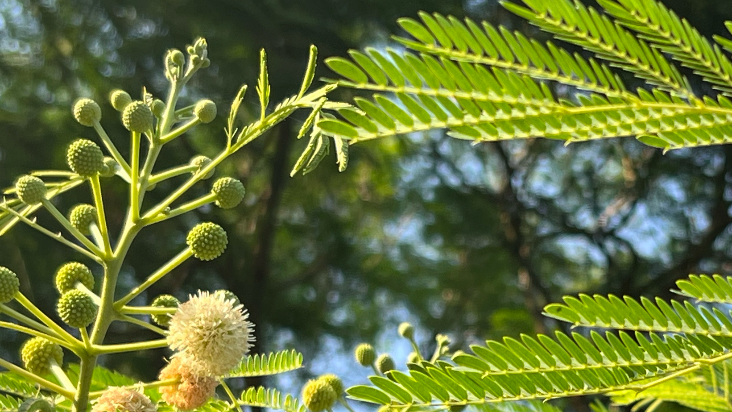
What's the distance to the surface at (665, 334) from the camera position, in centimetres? I'd say 31.0cm.
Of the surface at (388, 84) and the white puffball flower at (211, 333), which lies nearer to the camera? The nearer one is the surface at (388, 84).
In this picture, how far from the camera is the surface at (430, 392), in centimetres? That's 30.3cm.
